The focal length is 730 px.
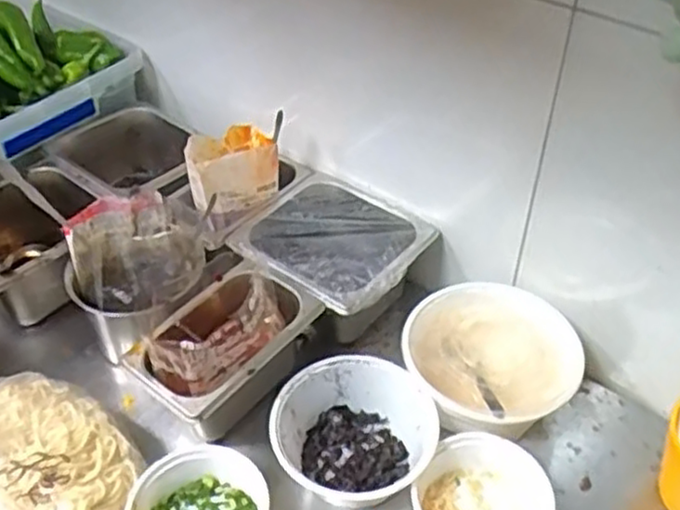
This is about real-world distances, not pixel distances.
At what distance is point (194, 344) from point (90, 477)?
14.7cm

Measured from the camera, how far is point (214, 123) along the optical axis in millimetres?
1045

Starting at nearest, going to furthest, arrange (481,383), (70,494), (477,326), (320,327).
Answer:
(70,494) → (481,383) → (477,326) → (320,327)

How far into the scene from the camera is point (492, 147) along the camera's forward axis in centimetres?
89.7

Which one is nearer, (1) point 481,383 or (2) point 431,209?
(1) point 481,383

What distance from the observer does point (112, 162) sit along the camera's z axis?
3.338 ft

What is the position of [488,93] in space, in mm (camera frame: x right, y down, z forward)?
(184, -200, 904)

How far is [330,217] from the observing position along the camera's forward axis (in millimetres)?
810

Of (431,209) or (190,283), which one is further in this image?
(431,209)

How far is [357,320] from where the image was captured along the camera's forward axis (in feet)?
2.570

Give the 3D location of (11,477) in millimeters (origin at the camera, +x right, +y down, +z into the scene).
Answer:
(-265, 180, 589)

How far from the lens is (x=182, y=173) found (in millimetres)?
859

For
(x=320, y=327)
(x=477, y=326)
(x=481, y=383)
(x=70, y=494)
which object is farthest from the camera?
(x=320, y=327)

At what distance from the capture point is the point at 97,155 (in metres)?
1.002

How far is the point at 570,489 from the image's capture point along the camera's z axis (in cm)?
67.6

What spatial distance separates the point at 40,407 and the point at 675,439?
559 mm

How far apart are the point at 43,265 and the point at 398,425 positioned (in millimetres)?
399

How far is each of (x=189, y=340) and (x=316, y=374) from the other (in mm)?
141

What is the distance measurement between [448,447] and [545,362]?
134mm

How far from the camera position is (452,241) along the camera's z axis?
2.704 ft

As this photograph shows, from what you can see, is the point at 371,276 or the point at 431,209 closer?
the point at 371,276

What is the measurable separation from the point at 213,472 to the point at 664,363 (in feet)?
1.606

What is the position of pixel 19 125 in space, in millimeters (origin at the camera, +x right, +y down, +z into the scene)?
(-376, -152, 857)
